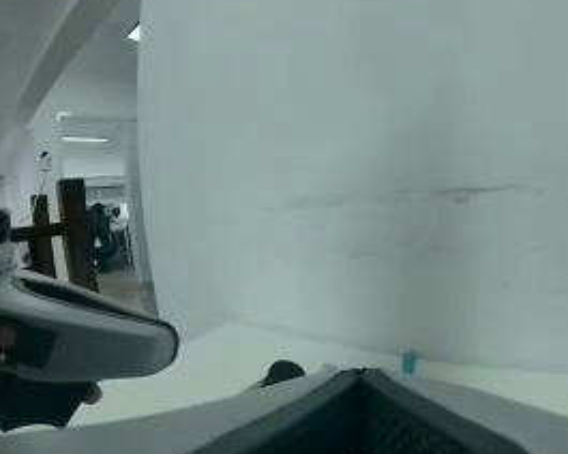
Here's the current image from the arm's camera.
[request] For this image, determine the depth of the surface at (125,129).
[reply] The distance between the lens and the surface at (125,129) is 408.6 cm.
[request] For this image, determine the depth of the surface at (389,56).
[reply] The distance between the lens and the surface at (389,56) is 46.3 cm.
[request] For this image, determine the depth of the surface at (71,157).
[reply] The distance between the lens and the surface at (71,157) is 447.8 cm.
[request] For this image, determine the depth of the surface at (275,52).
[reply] The distance between the lens and the surface at (275,52) is 61.6 cm.
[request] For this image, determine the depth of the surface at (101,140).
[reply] The distance between the lens and the surface at (101,140) is 438.2 cm.
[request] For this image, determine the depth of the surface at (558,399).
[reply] The distance between the lens and the surface at (558,399) is 29.5 cm.
